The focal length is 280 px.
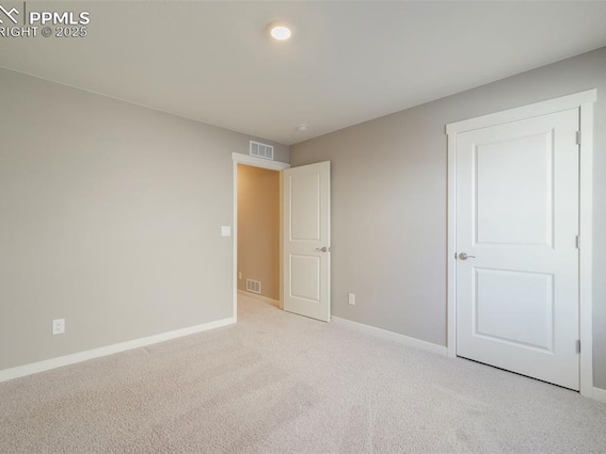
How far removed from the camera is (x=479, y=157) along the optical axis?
2597 mm

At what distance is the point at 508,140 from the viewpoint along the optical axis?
2440mm

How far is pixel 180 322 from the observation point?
3.19 meters

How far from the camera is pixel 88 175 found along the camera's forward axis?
2589mm

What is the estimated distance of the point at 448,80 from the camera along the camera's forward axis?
8.13 feet

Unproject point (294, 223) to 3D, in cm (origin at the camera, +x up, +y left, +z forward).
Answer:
(5, 12, 415)

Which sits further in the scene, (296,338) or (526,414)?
(296,338)

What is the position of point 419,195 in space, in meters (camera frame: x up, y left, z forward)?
(0.33, -1.20, 2.97)

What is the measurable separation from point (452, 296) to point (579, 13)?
220cm

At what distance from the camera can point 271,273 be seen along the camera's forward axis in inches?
183

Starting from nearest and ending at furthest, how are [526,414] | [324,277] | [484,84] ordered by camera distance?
[526,414]
[484,84]
[324,277]

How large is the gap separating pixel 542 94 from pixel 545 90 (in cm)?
3

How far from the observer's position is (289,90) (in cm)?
262

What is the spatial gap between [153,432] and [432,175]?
3038 millimetres

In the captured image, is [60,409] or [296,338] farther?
[296,338]

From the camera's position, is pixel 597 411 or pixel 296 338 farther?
pixel 296 338

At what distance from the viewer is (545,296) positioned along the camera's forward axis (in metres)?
2.29

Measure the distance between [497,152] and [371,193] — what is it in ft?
4.12

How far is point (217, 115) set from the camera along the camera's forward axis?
319 cm

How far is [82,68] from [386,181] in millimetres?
2971

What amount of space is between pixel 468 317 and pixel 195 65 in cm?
320

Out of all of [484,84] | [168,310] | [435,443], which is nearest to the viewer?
[435,443]

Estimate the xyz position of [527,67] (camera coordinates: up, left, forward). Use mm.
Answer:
(1268, -1782, 2298)
